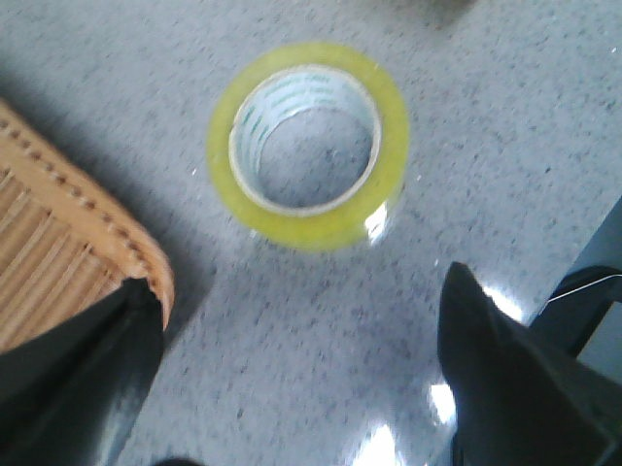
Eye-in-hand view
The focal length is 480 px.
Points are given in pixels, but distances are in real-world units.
d(the point at <492, 435>, the point at <151, 418>):
25.2 centimeters
measured distance the point at <101, 396> to the point at <357, 108>:
22.2 centimeters
distance camera to the point at <519, 143>:
28.0 centimeters
proximity winner the point at <492, 435> vs the point at <357, 108>:
the point at <492, 435>
the point at <530, 276> observed depth:
26.4 centimeters
point-to-point distance the point at <530, 276>–the point at <607, 213>:
5.5 centimeters
lens-to-point at <101, 396> distance:
8.3 centimeters
